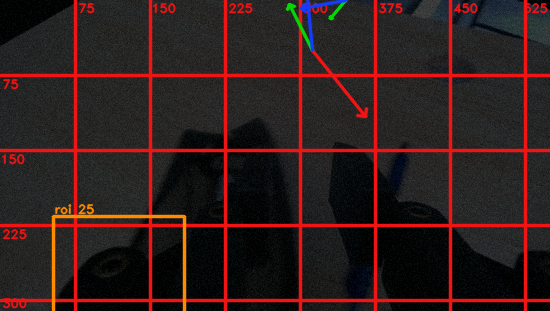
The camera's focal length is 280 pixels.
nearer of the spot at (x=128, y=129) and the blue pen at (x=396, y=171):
blue pen at (x=396, y=171)
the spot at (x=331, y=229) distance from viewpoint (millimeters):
218
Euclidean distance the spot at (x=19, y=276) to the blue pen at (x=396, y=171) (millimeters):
308
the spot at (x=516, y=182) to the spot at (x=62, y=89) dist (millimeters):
475
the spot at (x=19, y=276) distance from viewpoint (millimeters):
215
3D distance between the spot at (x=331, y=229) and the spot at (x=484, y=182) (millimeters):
133
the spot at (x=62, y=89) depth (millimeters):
336
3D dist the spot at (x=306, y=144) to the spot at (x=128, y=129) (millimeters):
185
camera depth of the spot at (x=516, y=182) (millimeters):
227
